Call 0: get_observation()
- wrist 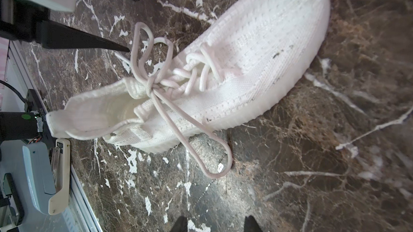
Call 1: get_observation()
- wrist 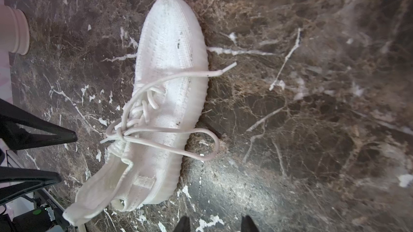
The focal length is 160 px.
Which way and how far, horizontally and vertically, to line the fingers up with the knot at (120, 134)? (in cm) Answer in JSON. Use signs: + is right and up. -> {"right_cm": -10.0, "up_cm": 0.7}
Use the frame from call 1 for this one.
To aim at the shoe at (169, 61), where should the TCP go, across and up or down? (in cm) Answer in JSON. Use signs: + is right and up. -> {"right_cm": -4.8, "up_cm": 7.2}
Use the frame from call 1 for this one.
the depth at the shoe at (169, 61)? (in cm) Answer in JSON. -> {"answer_cm": 17.9}
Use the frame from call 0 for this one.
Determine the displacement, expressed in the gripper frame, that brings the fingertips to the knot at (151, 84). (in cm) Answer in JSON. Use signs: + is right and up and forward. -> {"right_cm": -5.4, "up_cm": 5.9, "forward_cm": 8.3}
